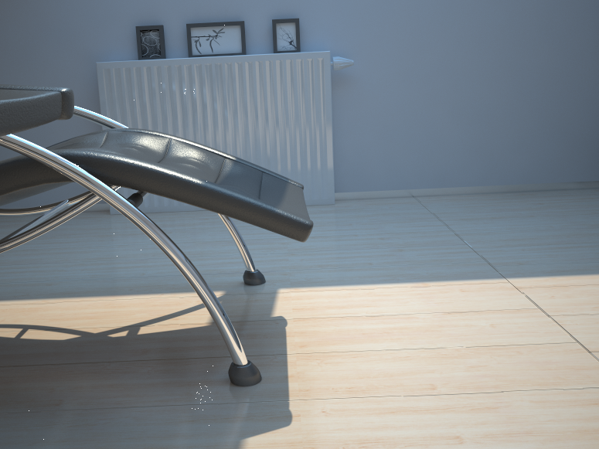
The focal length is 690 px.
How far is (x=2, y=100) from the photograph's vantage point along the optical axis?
0.86 m

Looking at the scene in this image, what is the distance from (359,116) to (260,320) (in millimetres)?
1943

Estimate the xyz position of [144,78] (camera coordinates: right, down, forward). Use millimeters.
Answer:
(-794, -750, 3471)

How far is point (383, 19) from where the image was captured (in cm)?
357

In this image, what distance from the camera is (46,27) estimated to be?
3.52 meters

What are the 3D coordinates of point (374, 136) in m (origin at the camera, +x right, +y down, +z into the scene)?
(0.40, -0.48, 3.70)

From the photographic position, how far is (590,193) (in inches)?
144

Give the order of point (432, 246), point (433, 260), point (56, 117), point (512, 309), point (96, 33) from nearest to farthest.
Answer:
point (56, 117)
point (512, 309)
point (433, 260)
point (432, 246)
point (96, 33)

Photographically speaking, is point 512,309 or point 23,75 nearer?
point 512,309

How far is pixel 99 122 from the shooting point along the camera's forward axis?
2200 mm

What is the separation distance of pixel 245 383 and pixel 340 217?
1829 mm

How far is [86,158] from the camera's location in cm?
152

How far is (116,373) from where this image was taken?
166 centimetres

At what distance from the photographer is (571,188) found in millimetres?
3806

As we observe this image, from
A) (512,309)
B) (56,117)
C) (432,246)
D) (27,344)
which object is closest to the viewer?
(56,117)

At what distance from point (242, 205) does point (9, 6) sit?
2.60m

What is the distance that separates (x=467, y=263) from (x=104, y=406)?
1448 millimetres

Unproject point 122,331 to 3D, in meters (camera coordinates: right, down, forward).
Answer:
(-0.50, 0.30, 1.93)

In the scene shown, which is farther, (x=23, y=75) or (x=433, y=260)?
(x=23, y=75)

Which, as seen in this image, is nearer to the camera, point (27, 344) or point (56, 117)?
point (56, 117)

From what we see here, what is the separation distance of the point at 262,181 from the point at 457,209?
1.62 m

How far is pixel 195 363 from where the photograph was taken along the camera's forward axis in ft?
5.59

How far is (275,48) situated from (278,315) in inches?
75.6
